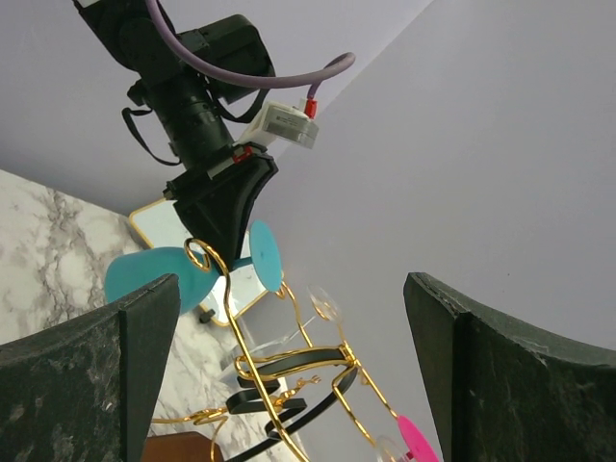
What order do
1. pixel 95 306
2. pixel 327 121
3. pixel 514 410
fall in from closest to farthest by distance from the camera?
1. pixel 514 410
2. pixel 95 306
3. pixel 327 121

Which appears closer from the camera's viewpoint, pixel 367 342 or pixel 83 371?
pixel 83 371

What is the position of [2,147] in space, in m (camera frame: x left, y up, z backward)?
(0.508, 0.141, -0.619)

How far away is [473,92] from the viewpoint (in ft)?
2.50

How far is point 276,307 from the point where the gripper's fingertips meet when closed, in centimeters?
72.4

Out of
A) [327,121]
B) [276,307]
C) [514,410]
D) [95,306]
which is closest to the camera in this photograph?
[514,410]

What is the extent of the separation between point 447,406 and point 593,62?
799 millimetres

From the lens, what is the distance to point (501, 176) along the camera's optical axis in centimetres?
69.1

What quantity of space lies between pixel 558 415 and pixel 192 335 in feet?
2.30

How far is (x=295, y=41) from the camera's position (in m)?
0.77

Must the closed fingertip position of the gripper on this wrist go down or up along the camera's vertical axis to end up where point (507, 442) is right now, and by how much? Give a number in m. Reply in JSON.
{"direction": "down", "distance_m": 0.025}

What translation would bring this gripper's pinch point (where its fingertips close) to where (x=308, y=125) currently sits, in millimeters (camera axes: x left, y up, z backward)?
(-6, 113, -185)

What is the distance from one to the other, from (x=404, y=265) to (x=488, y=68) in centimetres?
43.2

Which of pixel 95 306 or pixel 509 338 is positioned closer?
pixel 509 338

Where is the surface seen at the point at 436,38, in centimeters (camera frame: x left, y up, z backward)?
(-28.2, 43.2, -83.7)

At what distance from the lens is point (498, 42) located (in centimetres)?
76.1

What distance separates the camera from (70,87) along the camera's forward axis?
611 mm

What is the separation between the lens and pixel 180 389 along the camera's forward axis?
0.57 metres

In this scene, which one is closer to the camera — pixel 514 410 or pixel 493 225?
pixel 514 410

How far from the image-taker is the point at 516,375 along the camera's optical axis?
72 millimetres

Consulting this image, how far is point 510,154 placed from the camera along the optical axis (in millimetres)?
693

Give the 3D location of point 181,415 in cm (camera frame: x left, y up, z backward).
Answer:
(18.5, -26.3, -54.1)

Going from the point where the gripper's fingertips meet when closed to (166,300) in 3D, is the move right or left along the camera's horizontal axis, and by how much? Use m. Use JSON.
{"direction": "left", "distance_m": 0.044}

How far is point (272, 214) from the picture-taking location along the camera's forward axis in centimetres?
93.6

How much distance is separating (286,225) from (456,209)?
15.18 inches

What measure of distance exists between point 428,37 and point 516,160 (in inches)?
14.43

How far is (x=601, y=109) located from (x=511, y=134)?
137 mm
